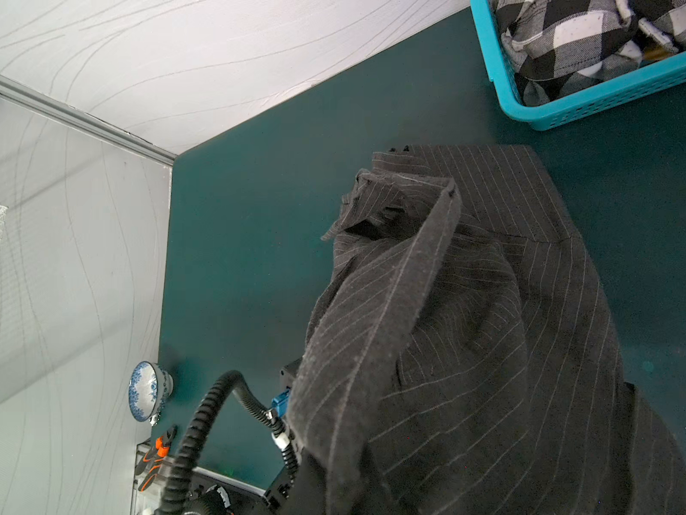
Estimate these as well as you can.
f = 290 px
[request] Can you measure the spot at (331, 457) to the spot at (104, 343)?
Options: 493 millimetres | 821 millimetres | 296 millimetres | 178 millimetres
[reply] 821 millimetres
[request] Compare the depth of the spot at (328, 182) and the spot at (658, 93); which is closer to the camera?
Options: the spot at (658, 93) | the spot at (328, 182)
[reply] the spot at (658, 93)
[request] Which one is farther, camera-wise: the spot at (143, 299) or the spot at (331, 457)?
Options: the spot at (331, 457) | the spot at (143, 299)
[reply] the spot at (143, 299)
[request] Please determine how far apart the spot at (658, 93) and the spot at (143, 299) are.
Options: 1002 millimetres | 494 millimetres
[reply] 1002 millimetres
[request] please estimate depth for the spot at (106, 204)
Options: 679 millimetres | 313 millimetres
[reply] 679 millimetres
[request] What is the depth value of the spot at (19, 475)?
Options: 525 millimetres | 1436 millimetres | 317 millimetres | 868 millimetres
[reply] 525 millimetres
